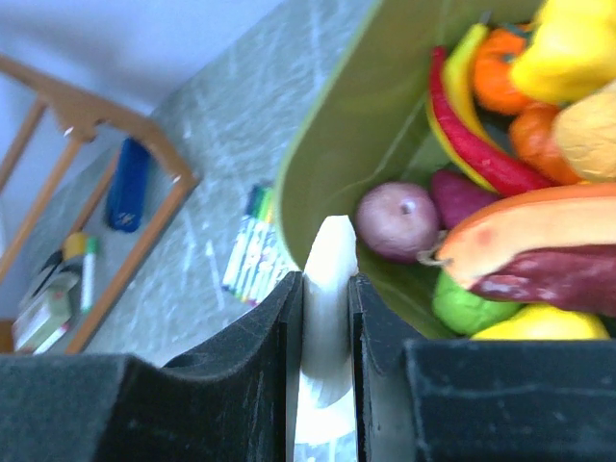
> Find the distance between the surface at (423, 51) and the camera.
In this image, the depth of the surface at (423, 51) is roughly 33 cm.
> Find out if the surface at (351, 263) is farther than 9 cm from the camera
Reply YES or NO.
YES
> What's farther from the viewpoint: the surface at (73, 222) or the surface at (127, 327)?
Between the surface at (73, 222) and the surface at (127, 327), the object deeper in the scene is the surface at (73, 222).
